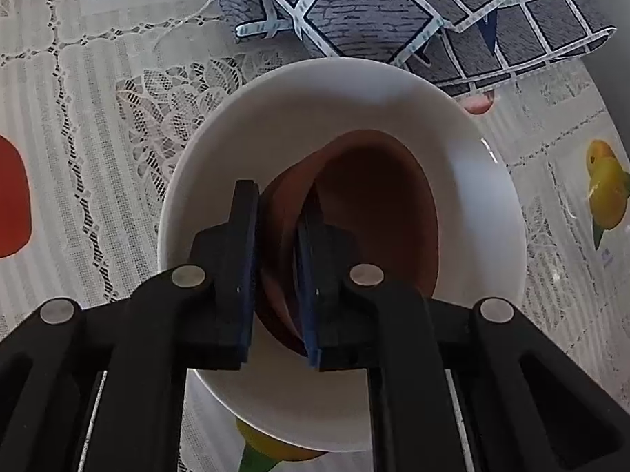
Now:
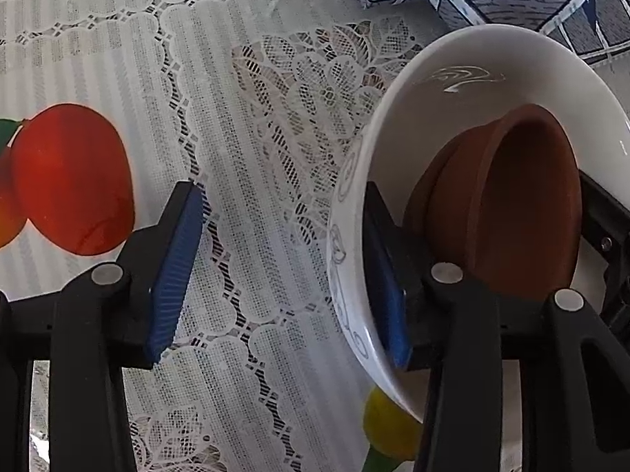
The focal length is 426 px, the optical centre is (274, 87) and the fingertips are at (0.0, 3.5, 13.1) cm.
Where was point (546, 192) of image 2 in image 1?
[390, 214]
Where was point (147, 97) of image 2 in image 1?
[44, 125]
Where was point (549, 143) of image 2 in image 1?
[391, 165]
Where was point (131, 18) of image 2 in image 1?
[35, 56]
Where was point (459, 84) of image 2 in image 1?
[293, 113]
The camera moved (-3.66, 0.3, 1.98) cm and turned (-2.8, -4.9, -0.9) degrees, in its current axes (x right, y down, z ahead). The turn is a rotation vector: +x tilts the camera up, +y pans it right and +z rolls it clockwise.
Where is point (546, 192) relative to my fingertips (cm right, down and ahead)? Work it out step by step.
Same point in image 1: (390, 214)
Lens distortion: too large to triangulate
Depth ≈ 11.3 cm
Right of the camera ≈ 8.7 cm
Down from the camera ≈ 3.4 cm
From the fingertips = (right, down, depth) - fingertips = (8.7, 3.4, 11.3) - (0.0, 3.5, 13.1) = (8.7, -0.1, -1.8) cm
If I closed now, would that point be between the fingertips? no
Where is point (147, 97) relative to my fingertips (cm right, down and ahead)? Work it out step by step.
Same point in image 1: (44, 125)
Lens distortion: too large to triangulate
Depth ≈ 14.5 cm
Right of the camera ≈ -4.5 cm
Down from the camera ≈ 0.4 cm
From the fingertips = (right, down, depth) - fingertips = (-4.5, 0.4, 14.5) - (0.0, 3.5, 13.1) = (-4.5, -3.1, 1.4) cm
If I closed now, would that point be between the fingertips? no
